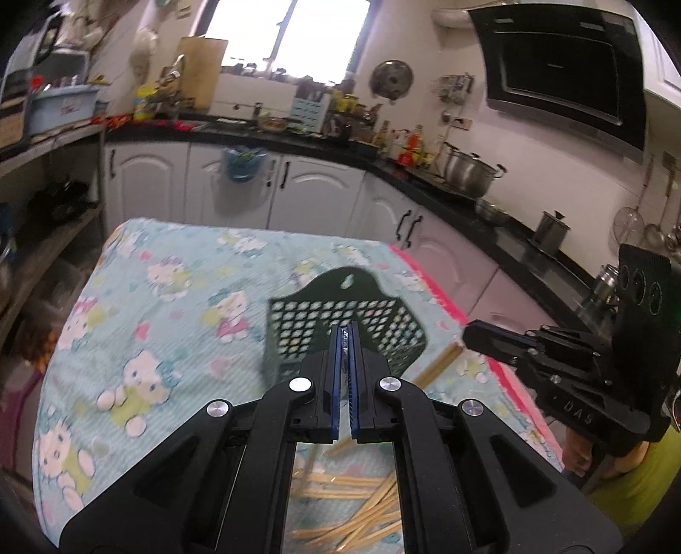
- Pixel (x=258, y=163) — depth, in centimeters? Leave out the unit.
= 93.8
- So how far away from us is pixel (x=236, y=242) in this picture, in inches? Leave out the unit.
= 22.1
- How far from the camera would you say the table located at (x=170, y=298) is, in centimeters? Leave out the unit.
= 35.9
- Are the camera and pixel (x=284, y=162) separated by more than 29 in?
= Yes.
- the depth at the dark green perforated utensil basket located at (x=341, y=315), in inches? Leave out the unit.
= 12.4
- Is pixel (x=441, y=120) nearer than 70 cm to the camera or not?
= No.
